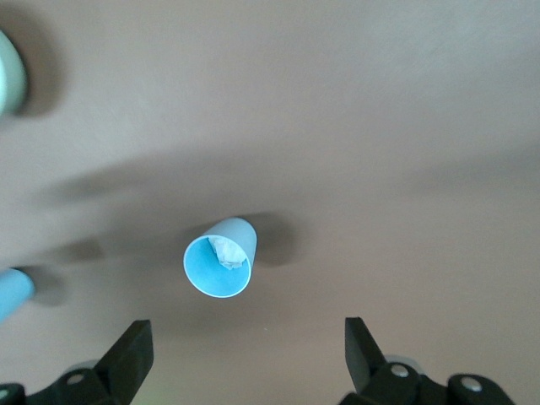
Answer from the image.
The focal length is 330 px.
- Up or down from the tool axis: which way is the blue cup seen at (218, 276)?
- Down.
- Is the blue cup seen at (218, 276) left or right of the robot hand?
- Left.
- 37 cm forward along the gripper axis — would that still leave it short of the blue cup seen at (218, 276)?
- No.
